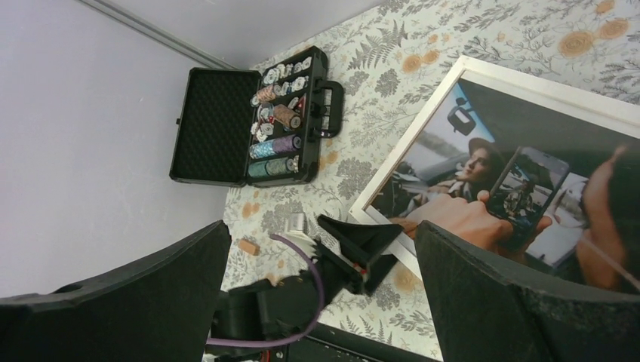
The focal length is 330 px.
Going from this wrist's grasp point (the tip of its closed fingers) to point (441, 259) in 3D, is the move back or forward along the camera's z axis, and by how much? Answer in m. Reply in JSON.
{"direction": "back", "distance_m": 0.036}

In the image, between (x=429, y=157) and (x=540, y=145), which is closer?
(x=540, y=145)

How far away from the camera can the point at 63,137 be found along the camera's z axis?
74.9 cm

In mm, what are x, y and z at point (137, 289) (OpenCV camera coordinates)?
(-44, 25, 76)

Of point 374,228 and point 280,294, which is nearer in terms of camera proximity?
point 280,294

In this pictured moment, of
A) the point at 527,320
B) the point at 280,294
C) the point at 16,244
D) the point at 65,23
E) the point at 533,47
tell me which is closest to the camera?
the point at 527,320

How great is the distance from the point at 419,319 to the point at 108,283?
526 millimetres

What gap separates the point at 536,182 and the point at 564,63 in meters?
0.178

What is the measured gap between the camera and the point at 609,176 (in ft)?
1.311

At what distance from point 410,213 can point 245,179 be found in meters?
0.455

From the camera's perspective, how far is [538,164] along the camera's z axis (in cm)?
45.5

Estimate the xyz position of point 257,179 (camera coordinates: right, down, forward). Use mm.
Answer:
(-160, -14, 801)

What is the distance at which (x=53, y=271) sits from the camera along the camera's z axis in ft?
2.365

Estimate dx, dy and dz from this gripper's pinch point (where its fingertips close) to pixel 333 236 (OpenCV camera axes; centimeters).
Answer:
(1.6, 5.3, 30.1)

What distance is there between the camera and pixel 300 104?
767 mm

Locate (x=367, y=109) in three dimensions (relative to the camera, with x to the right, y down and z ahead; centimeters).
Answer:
(9.4, -16.0, 69.5)

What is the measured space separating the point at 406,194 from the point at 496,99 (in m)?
0.210

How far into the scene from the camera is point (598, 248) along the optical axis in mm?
389

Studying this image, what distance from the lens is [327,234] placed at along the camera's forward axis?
48.3cm

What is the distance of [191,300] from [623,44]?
1.905 feet

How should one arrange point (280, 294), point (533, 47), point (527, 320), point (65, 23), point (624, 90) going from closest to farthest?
point (527, 320) → point (280, 294) → point (624, 90) → point (533, 47) → point (65, 23)

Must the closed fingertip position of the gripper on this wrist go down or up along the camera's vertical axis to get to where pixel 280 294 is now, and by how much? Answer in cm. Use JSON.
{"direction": "down", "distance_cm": 10.6}

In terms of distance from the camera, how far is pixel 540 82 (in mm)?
474

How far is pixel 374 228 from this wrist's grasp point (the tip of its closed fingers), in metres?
0.327

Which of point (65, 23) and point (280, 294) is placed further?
point (65, 23)

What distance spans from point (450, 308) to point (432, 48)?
615mm

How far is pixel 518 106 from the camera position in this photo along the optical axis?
1.607ft
